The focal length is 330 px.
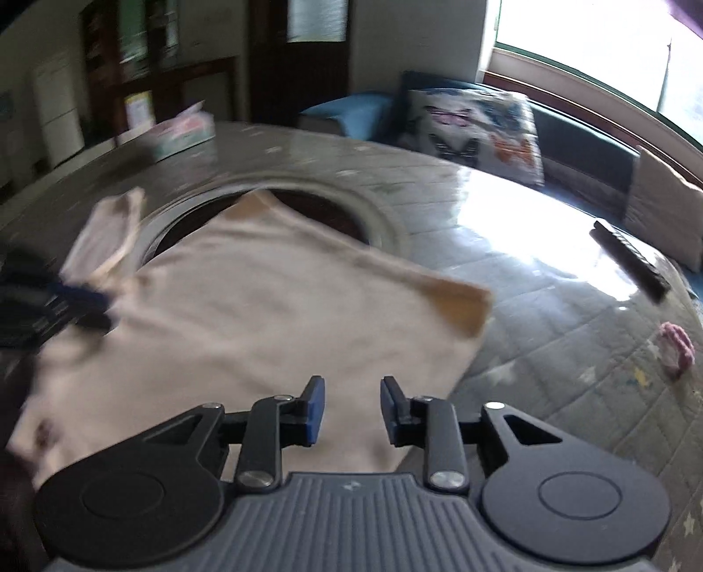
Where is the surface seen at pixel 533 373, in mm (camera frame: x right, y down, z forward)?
(134, 50, 212)

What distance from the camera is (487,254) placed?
0.31 meters

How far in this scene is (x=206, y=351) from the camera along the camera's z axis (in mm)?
205

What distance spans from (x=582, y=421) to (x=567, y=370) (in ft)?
0.15

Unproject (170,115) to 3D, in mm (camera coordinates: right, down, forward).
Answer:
(-1674, -1755, 2272)

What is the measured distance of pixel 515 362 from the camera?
0.22 meters

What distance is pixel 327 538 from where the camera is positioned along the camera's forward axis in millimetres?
42

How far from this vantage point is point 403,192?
387 millimetres

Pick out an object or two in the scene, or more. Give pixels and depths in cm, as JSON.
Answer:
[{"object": "shirt", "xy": [264, 317], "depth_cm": 23.2}]

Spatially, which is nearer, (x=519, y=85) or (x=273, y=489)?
(x=273, y=489)

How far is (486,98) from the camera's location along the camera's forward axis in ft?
4.02

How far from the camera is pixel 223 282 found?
0.26 m

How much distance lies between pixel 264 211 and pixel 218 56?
251.8cm

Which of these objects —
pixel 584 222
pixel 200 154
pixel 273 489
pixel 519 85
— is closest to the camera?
pixel 273 489

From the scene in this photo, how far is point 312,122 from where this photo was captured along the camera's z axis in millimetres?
1157

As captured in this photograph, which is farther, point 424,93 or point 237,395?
point 424,93

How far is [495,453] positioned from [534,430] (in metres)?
0.01

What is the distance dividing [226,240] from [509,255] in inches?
11.34
